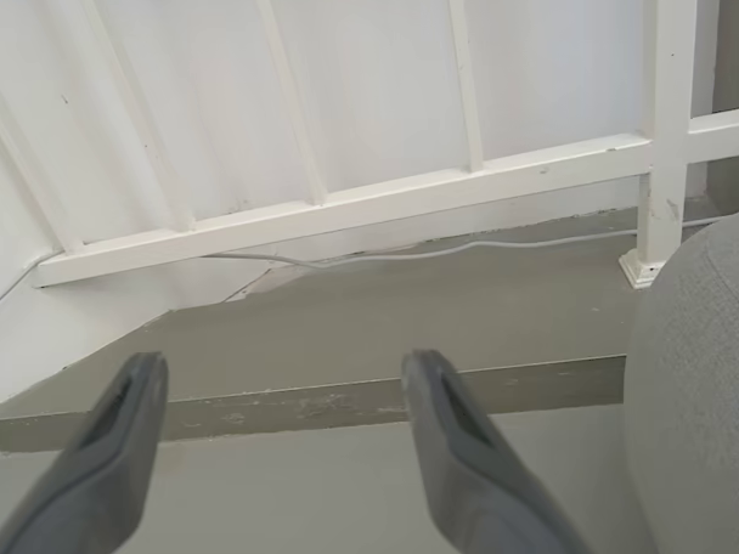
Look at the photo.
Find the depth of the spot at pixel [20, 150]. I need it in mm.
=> 759
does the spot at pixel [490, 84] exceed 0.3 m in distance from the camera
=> Yes.
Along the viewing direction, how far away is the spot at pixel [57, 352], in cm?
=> 92.1
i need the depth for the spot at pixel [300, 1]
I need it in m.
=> 0.734
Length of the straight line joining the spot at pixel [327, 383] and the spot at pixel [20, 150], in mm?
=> 526
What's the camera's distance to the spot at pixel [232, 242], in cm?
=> 81.3
